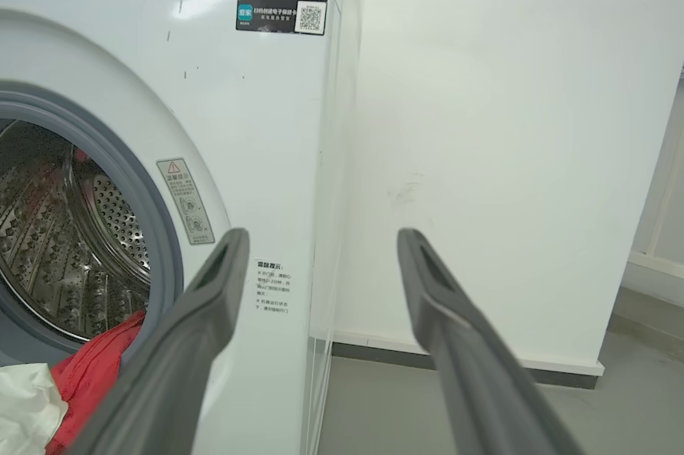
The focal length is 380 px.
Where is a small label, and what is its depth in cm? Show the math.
Pixel: (182, 184)
Edges: (170, 159), (205, 243)
Apparent size = √((205 − 170)² + (243 − 159)²) = 91 px
Real size ≈ 8.2 cm
Depth = focal length × real size / apparent size = 380 × 8.2 / 91 = 34.2 cm
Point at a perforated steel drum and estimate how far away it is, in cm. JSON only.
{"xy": [62, 236], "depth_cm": 74.5}
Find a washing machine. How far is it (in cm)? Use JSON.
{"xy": [93, 94], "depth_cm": 32.9}
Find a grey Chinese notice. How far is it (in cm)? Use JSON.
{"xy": [274, 278], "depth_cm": 33.1}
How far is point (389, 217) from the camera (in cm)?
95.3
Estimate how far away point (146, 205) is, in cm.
35.1
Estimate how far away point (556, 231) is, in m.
0.896
